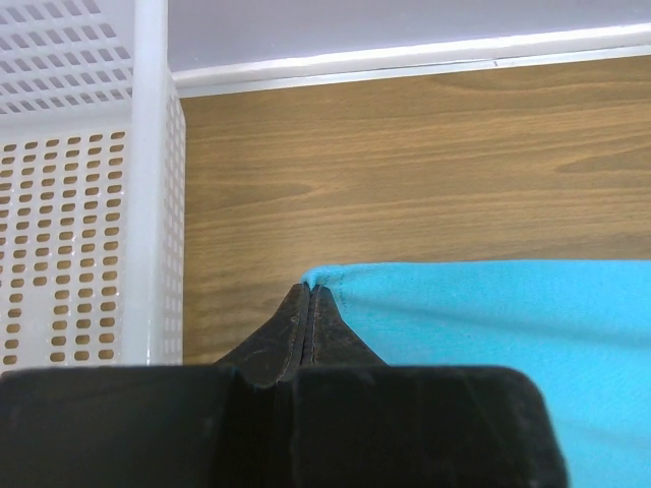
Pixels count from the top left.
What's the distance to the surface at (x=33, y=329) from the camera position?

I'd estimate 9.6 inches.

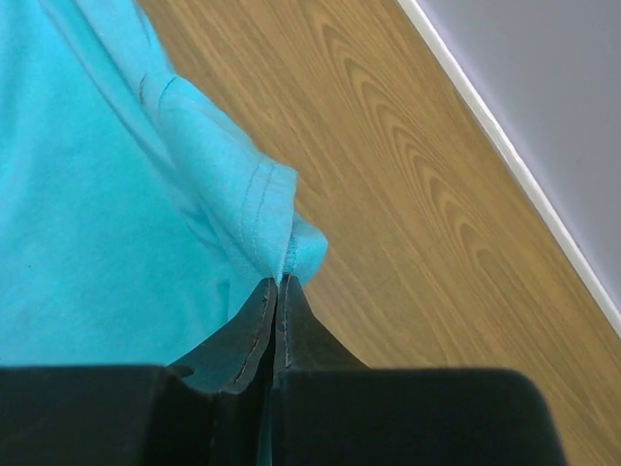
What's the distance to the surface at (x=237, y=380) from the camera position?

I'd estimate 2.7 inches.

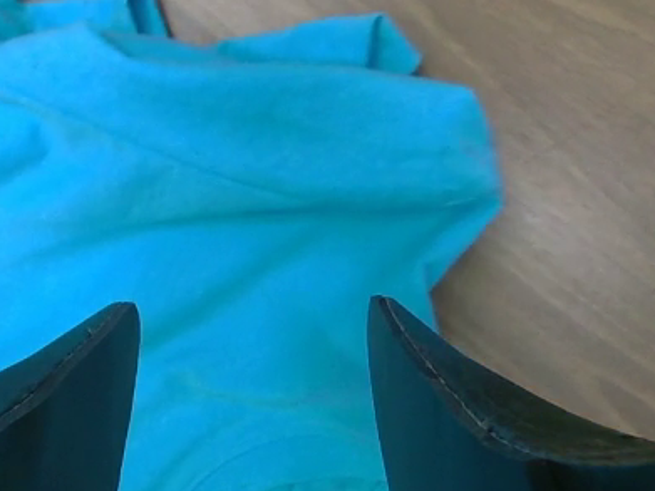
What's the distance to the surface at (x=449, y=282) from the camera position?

I'd estimate 9.0 inches.

